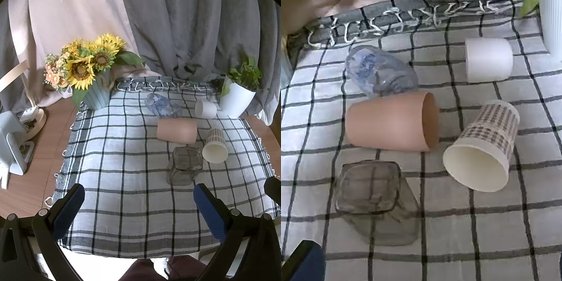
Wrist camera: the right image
Question: From where this photo was taken, how far away is the patterned paper cup located at (484,143) in m? Roughly is fine.
Answer: ~0.32 metres

Question: What's the patterned paper cup located at (484,143)'s width in m? Roughly is fine.
Answer: ~0.06 metres

Question: Please estimate how far the patterned paper cup located at (484,143) lies from the white cup located at (487,59). Answer in m. Roughly is fine.
Answer: ~0.16 metres

Question: From end to end, how long is the patterned paper cup located at (484,143) in m? Roughly is fine.
Answer: ~0.10 metres

Question: How far apart, point to point, are the pink cup located at (389,122) and the checked cloth located at (487,264) in m? Roughly is fine.
Answer: ~0.19 metres

Question: Say which is more distant from the camera: the checked cloth located at (487,264) or the pink cup located at (389,122).
Answer: The pink cup

